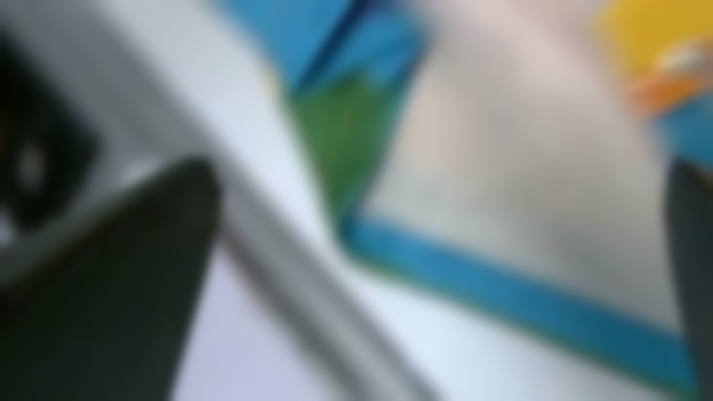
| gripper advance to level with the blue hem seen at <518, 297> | 5.4 centimetres |
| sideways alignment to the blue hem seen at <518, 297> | Right 2.2 centimetres |
